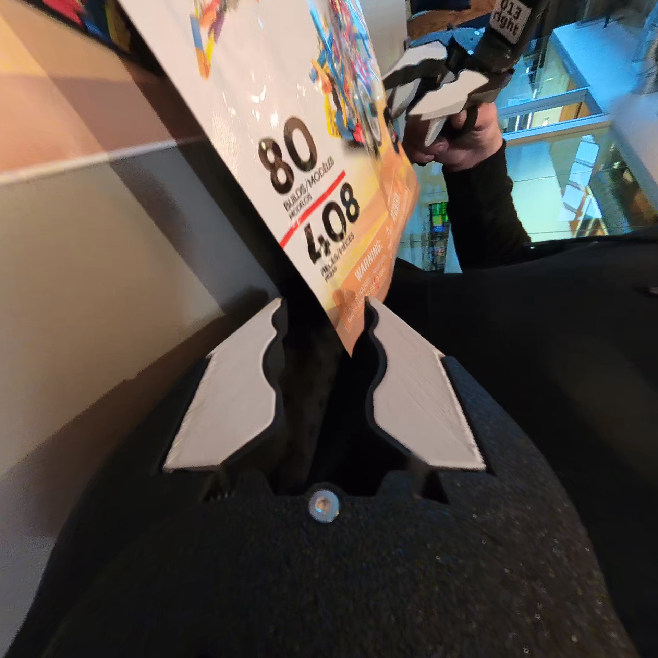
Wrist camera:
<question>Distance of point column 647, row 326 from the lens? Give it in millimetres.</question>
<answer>201</answer>
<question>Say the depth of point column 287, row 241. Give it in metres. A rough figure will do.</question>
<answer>0.12</answer>
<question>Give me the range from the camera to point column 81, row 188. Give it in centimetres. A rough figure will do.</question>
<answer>9</answer>
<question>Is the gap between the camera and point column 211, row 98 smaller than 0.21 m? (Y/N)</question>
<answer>Y.</answer>
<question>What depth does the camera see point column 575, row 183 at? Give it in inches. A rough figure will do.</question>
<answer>134</answer>
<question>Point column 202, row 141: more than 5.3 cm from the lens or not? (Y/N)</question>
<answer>Y.</answer>
